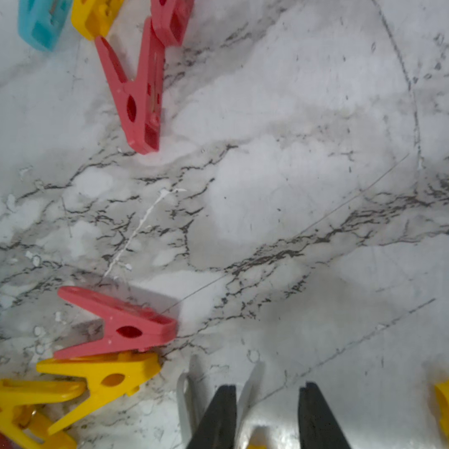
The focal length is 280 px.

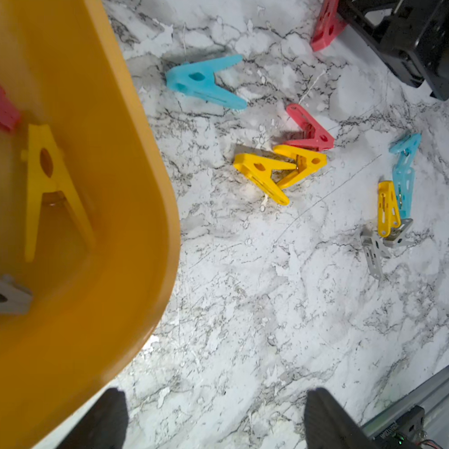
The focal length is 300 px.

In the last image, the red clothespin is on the right.
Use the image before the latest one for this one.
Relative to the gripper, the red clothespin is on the left.
